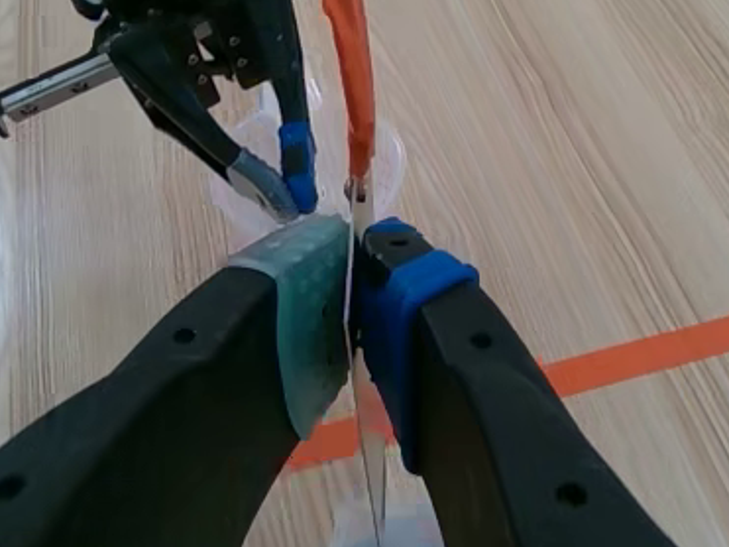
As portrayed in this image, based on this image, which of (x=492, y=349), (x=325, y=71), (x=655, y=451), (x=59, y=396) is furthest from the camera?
(x=325, y=71)

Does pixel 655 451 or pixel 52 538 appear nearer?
pixel 52 538

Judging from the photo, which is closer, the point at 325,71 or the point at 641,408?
the point at 641,408

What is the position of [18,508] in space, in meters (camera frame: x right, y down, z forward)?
(-0.028, 0.019, 0.066)

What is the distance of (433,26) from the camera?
556 mm

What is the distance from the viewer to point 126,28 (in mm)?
283

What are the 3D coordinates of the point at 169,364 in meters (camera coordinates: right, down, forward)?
(-0.021, 0.010, 0.084)

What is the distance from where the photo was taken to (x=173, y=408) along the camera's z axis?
0.082 m

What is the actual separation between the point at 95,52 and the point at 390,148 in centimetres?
22.9

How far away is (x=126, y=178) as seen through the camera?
49.7 centimetres

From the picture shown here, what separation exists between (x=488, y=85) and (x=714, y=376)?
0.243 m

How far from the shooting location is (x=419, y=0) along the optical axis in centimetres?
57.2

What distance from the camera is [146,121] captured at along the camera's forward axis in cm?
52.0

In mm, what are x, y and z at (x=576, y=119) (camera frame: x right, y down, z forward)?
(142, -103, 500)

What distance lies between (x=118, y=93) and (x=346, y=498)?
0.322 meters

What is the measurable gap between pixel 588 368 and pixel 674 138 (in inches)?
7.15

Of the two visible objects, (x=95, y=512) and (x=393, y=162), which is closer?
(x=95, y=512)

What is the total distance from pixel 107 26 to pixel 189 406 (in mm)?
252

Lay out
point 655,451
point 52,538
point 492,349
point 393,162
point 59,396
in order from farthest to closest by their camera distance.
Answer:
point 393,162
point 59,396
point 655,451
point 492,349
point 52,538

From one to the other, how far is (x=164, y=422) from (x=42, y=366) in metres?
0.383

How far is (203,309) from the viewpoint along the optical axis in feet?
0.314

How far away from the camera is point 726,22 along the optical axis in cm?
54.1

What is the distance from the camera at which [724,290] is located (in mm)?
424
